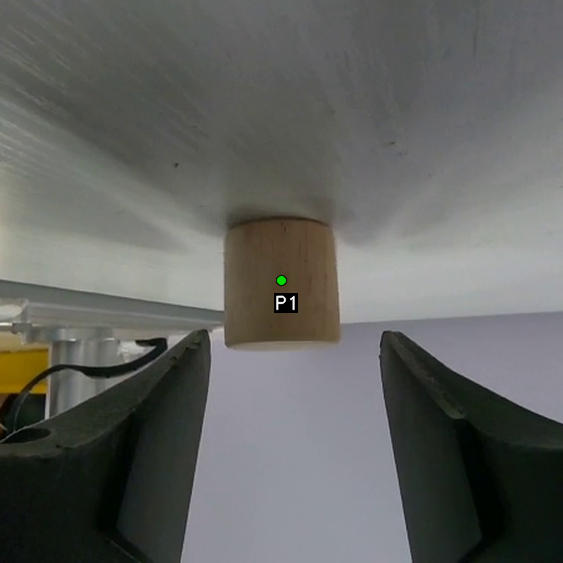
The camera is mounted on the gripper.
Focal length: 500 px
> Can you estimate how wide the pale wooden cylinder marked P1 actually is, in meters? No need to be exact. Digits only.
0.03
